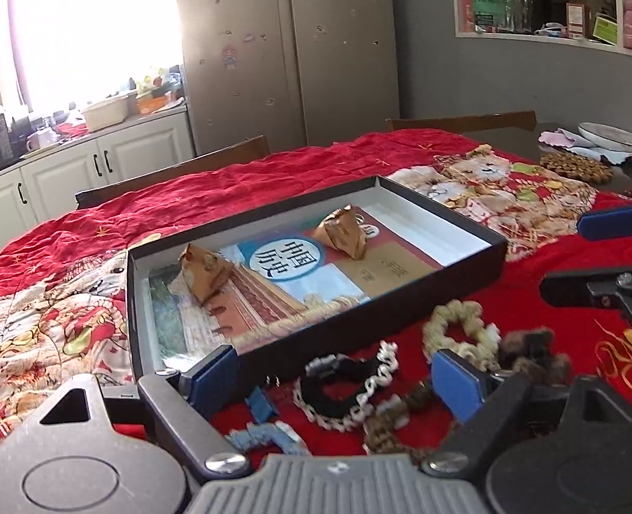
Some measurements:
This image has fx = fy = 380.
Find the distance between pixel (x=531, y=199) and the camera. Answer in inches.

Pixel (x=531, y=199) sits about 18.4 in away.

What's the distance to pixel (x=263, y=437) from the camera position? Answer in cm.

That's 21.3 cm.

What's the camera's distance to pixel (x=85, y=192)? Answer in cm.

Pixel (x=85, y=192) sits about 72.8 cm away.

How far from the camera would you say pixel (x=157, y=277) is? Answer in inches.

15.3 in from the camera.

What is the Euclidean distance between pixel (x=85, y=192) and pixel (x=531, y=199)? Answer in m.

About 0.853 m, straight-line.

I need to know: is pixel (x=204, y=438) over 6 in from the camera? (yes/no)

No.

